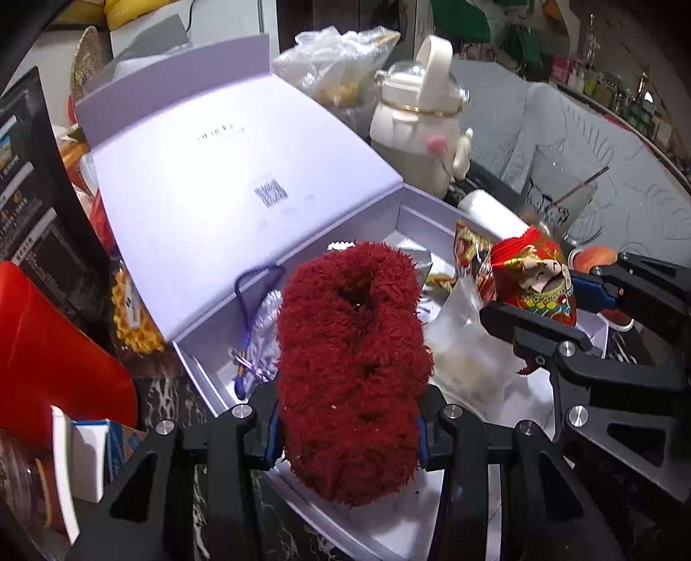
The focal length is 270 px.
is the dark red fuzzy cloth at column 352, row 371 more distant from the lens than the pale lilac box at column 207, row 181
No.
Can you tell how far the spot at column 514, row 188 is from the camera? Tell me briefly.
Roughly 357 mm from the viewpoint.
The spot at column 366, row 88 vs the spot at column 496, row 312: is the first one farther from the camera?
Yes.
